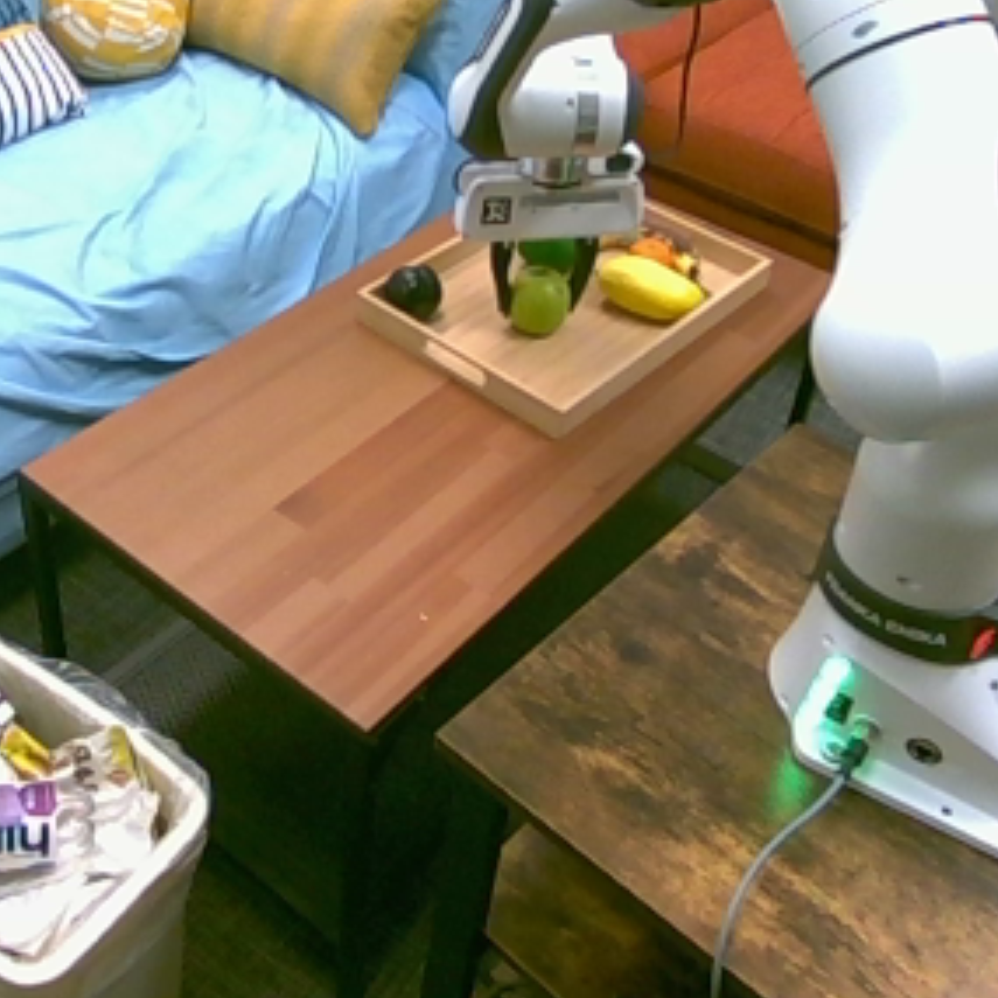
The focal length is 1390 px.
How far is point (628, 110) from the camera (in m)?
1.29
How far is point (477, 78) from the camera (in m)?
1.28
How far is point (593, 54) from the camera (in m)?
1.31
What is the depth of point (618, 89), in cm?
128.8
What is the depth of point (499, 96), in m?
1.25
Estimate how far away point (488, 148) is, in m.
1.29
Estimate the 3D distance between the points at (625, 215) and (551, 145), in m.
0.21
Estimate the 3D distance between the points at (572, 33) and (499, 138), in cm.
15.2
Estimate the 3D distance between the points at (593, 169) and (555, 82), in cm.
16.4
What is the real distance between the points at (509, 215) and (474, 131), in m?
0.19
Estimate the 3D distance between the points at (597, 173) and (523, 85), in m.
0.23
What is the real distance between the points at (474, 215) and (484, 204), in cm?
1.5
